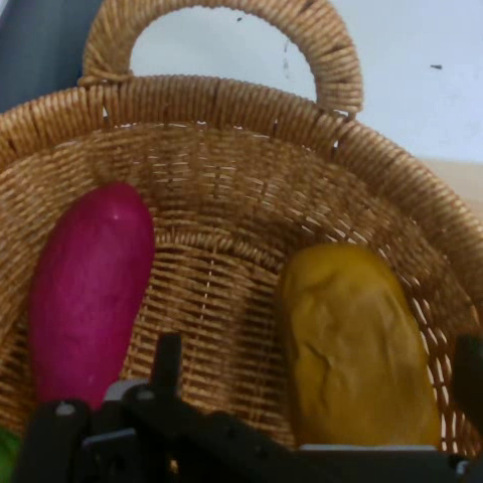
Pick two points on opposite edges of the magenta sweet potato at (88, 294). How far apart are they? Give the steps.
Physical span ≈ 4.5 cm
Endpoints: (32, 277), (138, 309)
Span in the image = √((138 − 32)² + (309 − 277)²) = 111 px
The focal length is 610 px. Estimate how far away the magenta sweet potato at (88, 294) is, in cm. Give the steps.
Depth = focal length × physical span / span in the image = 610 × 4.5 / 111 = 24.7 cm
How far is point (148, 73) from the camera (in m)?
0.356
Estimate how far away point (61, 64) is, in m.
0.446
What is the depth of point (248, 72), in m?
0.352
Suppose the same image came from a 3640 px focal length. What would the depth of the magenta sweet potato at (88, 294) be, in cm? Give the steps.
Depth = focal length × physical span / span in the image = 3640 × 4.5 / 111 = 147.6 cm
